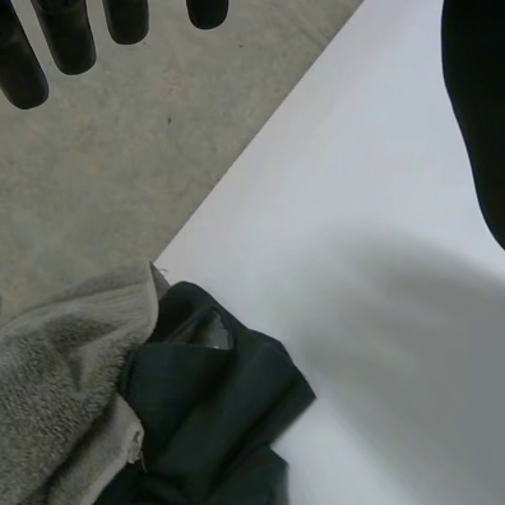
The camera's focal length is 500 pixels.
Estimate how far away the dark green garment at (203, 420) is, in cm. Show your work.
True size ≈ 8.3 cm
Endpoints: (123, 397), (273, 440)
Size in pixels = √((273 − 123)² + (440 − 397)²) = 156 px
Depth = focal length × true size ÷ size in pixels = 500 × 8.3 ÷ 156 = 26.6 cm
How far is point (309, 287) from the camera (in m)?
0.331
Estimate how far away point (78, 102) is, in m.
0.608
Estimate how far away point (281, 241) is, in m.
0.405
